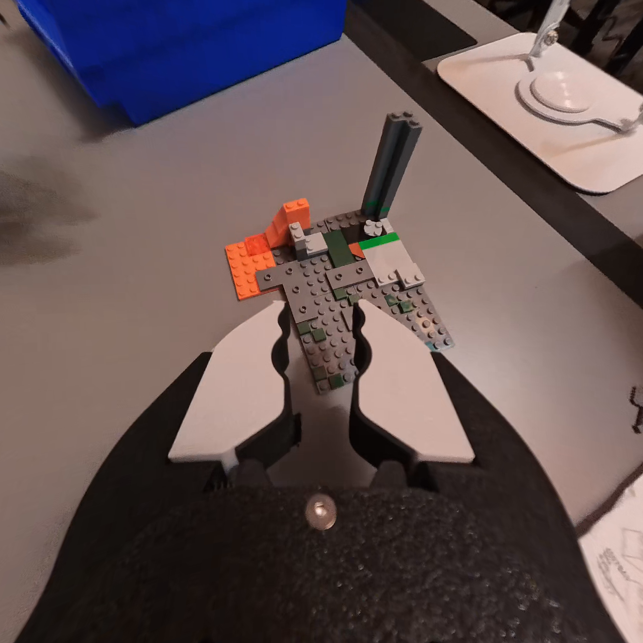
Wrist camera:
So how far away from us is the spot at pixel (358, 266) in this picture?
Maybe 19.9 cm.
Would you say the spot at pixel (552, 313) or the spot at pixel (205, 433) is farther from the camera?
The spot at pixel (552, 313), it's more distant.
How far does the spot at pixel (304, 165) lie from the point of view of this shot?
24.5 cm from the camera.
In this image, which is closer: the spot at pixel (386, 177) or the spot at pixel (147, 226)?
The spot at pixel (386, 177) is closest.
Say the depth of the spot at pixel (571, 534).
5.0 cm or so.
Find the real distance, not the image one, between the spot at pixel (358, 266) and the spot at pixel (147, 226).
Somewhere around 17.2 cm.
